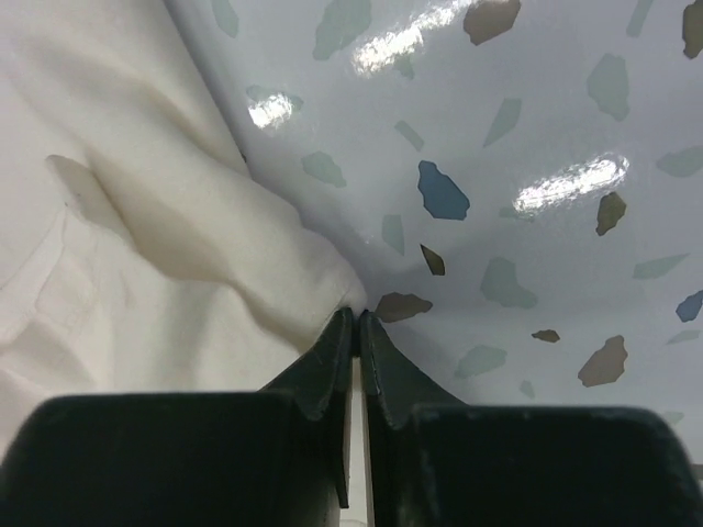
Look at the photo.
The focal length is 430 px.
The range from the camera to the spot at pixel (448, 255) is 14.3 centimetres.
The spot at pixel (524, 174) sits 12.7 centimetres from the camera.
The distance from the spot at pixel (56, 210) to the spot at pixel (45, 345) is 7.4 centimetres.
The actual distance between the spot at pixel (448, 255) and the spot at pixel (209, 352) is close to 9.7 centimetres.
